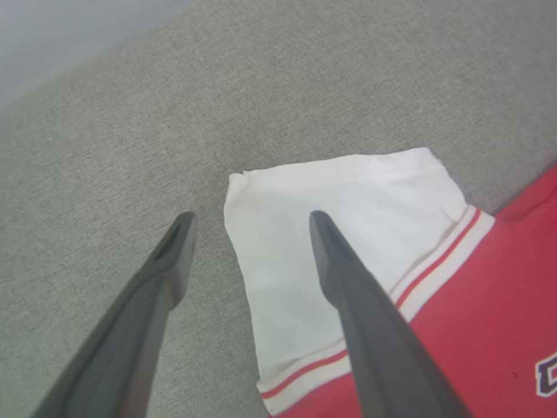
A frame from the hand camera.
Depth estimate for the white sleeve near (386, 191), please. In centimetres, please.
18.2
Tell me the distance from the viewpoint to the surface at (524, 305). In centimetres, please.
18.1
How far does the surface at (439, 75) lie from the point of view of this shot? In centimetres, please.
20.2
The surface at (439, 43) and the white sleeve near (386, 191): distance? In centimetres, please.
12.6
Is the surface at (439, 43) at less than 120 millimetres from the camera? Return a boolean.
False
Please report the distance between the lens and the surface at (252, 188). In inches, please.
7.1
